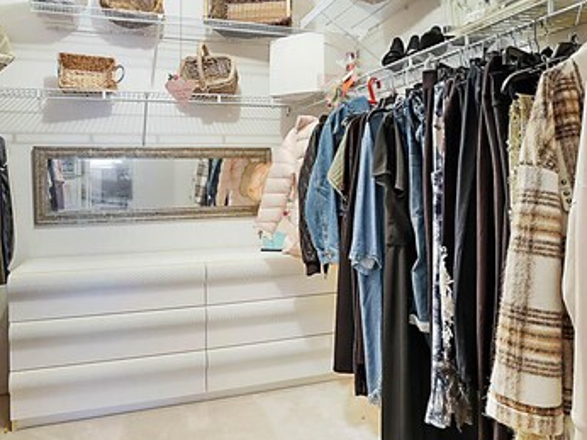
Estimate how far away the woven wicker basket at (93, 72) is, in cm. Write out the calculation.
Edge pixels: (57, 70), (122, 76)
True size ≈ 36.5 cm
Apparent size = √((122 − 57)² + (76 − 70)²) = 65 px
Focal length ≈ 480 px
Depth = focal length × true size / apparent size = 480 × 36.5 / 65 = 269.5 cm
